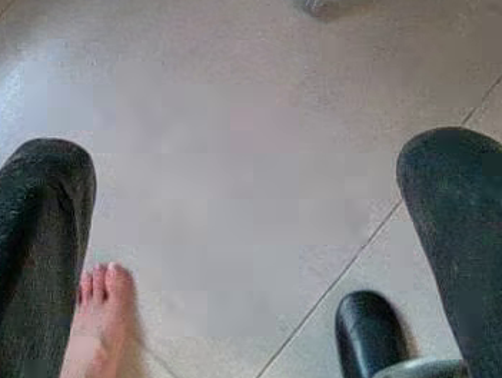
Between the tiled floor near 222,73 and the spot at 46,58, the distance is 23.0 cm.
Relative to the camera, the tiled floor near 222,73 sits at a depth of 67.5 cm.
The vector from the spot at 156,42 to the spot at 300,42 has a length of 17.2 cm.
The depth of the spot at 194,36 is 68.6 cm.
